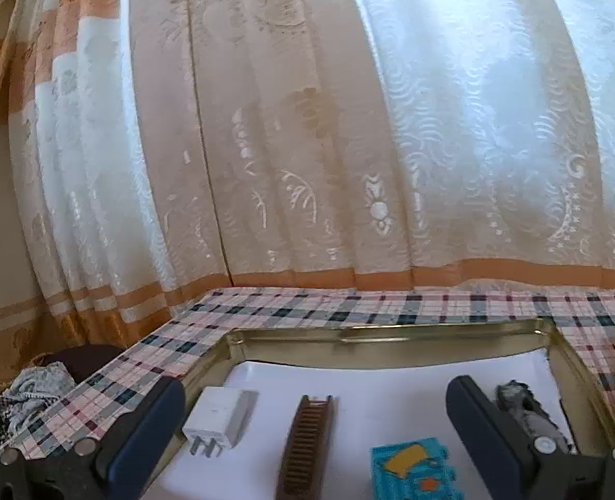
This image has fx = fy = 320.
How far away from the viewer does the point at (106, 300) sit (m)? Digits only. 0.702
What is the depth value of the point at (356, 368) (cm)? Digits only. 25.8
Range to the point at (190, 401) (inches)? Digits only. 8.5
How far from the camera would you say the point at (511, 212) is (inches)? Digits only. 13.6
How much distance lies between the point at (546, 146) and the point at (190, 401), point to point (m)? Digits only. 0.457
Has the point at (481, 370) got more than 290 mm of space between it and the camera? No.
